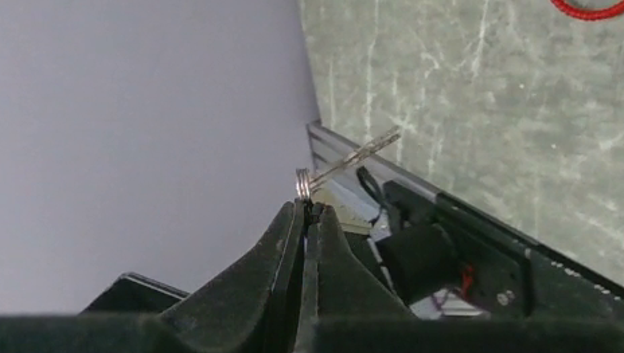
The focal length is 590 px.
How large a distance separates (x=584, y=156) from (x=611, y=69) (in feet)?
0.20

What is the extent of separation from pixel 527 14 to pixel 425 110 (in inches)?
6.24

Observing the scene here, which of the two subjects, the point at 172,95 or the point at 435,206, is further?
the point at 172,95

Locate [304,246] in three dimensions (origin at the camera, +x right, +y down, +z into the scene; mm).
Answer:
(-1, 13, 108)

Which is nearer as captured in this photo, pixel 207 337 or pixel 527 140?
pixel 207 337

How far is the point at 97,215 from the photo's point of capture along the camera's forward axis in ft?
2.26

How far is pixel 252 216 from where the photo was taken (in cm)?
77.5

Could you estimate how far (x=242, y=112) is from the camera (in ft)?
2.37

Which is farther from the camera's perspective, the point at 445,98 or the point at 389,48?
the point at 389,48

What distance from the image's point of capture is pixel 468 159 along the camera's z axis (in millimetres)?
466

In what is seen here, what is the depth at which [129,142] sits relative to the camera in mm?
677

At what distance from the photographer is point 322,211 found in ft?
0.43

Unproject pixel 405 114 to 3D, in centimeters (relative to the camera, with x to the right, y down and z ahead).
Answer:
(8.6, -5.7, 53.2)

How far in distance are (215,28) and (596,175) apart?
464mm

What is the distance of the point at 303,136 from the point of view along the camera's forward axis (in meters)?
0.77

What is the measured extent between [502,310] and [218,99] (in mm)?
403

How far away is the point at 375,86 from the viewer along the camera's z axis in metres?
0.57
